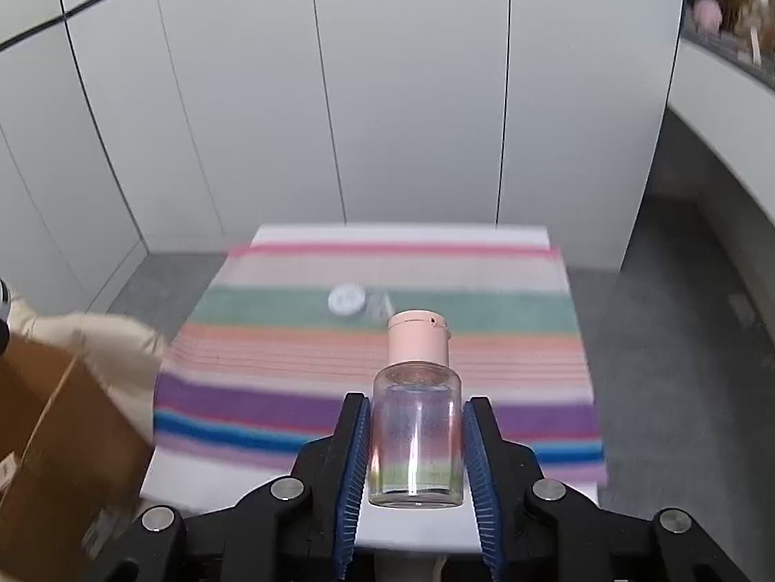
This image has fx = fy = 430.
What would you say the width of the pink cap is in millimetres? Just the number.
20
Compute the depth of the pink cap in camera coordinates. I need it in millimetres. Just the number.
133
